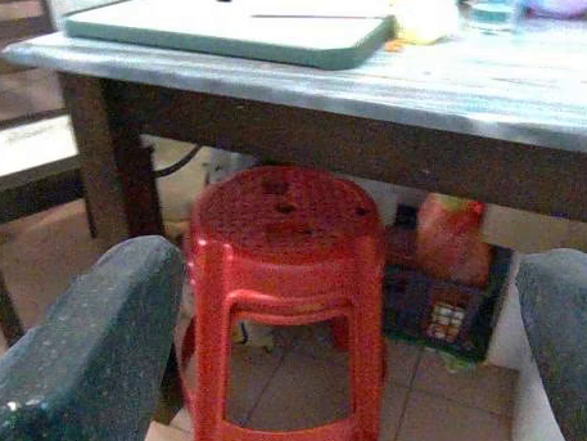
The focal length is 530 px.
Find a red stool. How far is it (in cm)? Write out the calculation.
Location: (285, 242)
Endpoints: (194, 319), (380, 317)
Size in the image = √((380 − 194)² + (319 − 317)²) = 186 px
Physical size ≈ 28.0 cm
Depth = focal length × physical size / size in the image = 530 × 28.0 / 186 = 79.8 cm
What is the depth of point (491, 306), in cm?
111.6
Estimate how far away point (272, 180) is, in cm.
87.7
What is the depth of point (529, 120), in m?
0.42
